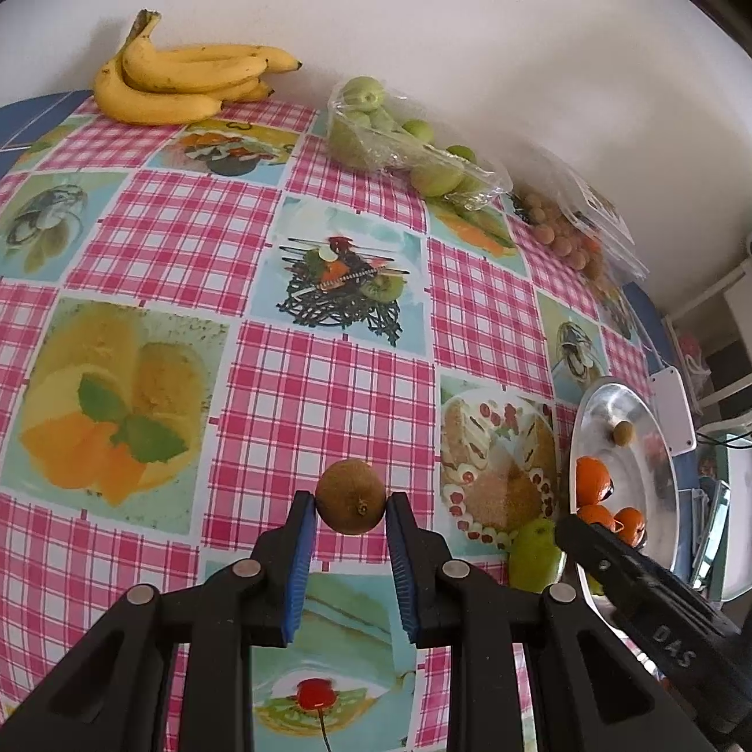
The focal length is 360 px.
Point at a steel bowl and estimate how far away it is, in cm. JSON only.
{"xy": [640, 468], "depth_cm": 27.5}
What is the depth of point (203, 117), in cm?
22.8
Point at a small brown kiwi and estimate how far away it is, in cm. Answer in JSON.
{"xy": [351, 491], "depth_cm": 11.4}
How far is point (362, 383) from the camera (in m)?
0.200
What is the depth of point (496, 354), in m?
0.248
